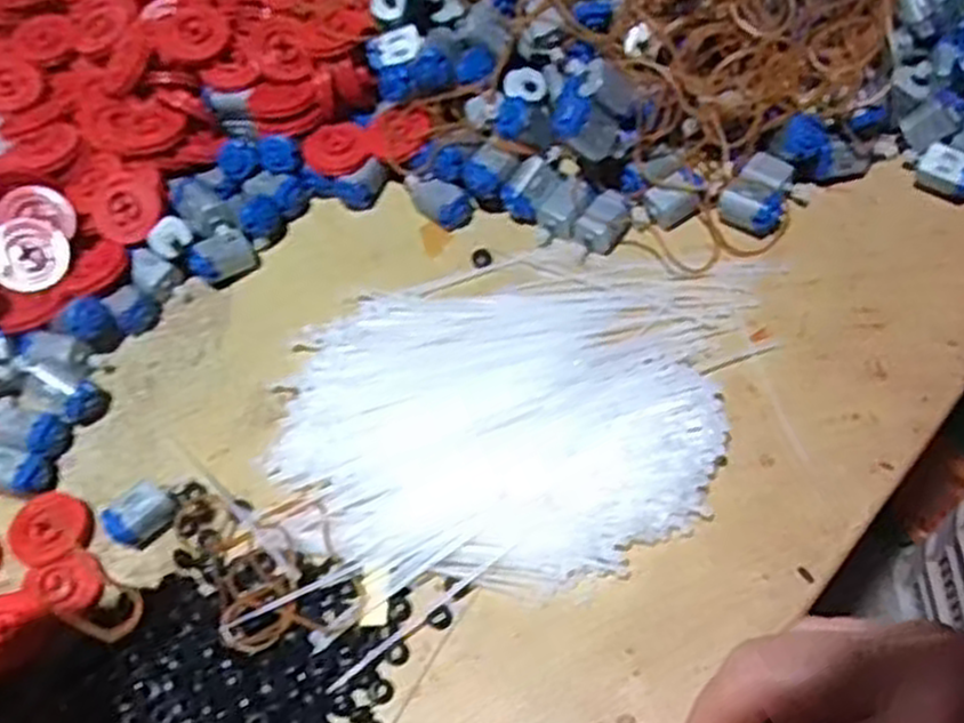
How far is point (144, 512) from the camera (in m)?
0.367
